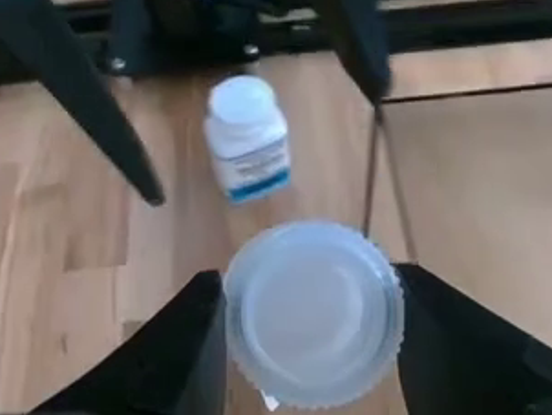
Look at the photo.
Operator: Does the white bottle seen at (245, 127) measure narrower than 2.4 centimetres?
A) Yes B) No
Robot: B
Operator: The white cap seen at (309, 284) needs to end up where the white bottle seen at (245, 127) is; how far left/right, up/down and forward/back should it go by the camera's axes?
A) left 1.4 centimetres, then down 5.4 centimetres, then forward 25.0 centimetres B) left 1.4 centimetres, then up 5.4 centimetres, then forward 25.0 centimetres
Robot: B
